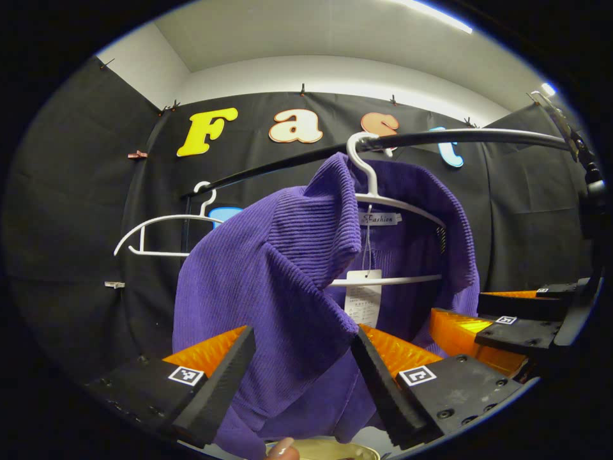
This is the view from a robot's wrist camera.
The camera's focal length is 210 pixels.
- Let me know the depth of the spot at (246,230). I need it in millimeters.
- About 167 millimeters.
- What's the range from the camera to the black rail at pixel (457,135)? I need it in millimeters.
- About 147 millimeters.
- Depth reading at the spot at (438,173)? I need it in millimeters.
- About 668 millimeters.
- What's the distance to the purple ribbed jacket at pixel (272,275) from the camera position? I need it in millimeters.
- About 156 millimeters.
- How far away from the viewer does the spot at (186,235) sit? I need it in millimeters.
- About 479 millimeters.
- The purple ribbed jacket at pixel (272,275) is how far from the black rail at pixel (457,135)? I need it in millimeters.
- About 238 millimeters.
- need distance the spot at (286,340) to the spot at (186,235)
I need it in millimeters.
- About 458 millimeters.
- Depth of the spot at (286,340) from the viewer? I need it in millimeters.
- About 149 millimeters.
